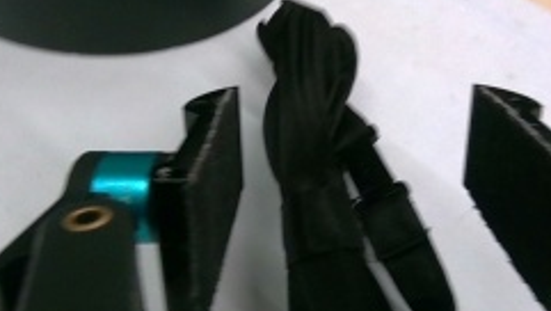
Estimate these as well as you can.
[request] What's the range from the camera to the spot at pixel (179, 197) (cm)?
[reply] 7
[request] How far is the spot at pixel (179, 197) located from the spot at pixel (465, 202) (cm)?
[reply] 11
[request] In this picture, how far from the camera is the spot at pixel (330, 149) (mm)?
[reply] 128
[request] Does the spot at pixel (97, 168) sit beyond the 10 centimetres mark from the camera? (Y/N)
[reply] N
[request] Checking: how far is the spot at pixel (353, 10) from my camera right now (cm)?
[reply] 20
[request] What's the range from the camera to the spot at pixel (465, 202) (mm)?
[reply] 152
